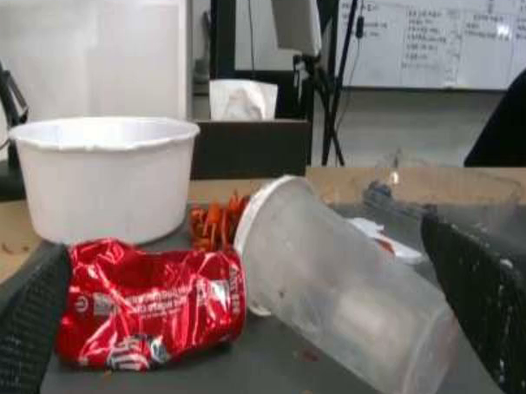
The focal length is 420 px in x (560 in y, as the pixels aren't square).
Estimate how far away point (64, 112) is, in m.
0.832
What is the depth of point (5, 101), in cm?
68.4
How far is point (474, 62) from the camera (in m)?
2.542
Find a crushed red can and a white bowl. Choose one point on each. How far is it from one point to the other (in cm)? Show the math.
Crushed red can: at (143, 309), depth ~ 28.8 cm
White bowl: at (102, 177), depth ~ 42.5 cm
Gap in the image plane ~ 9.7 cm
Depth gap = 42.5 - 28.8 = 13.7 cm
Total distance = sqrt(gap in the image plane**2 + depth gap**2) = sqrt(9.7**2 + 13.7**2) = 16.8 cm
